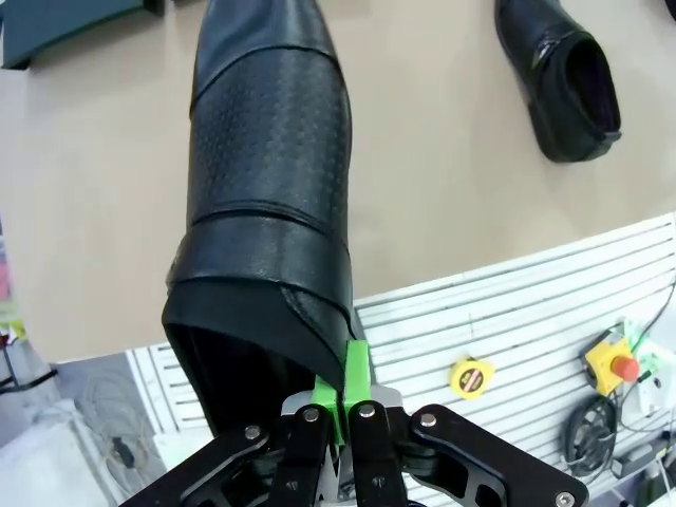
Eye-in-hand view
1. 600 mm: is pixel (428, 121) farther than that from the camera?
Nope.
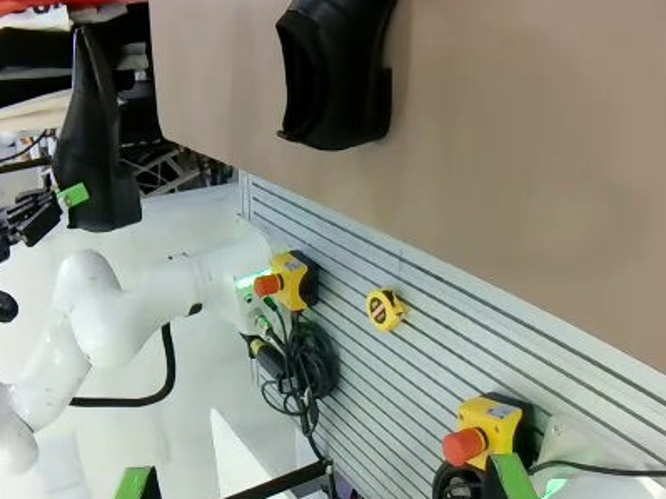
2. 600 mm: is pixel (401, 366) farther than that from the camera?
Yep.
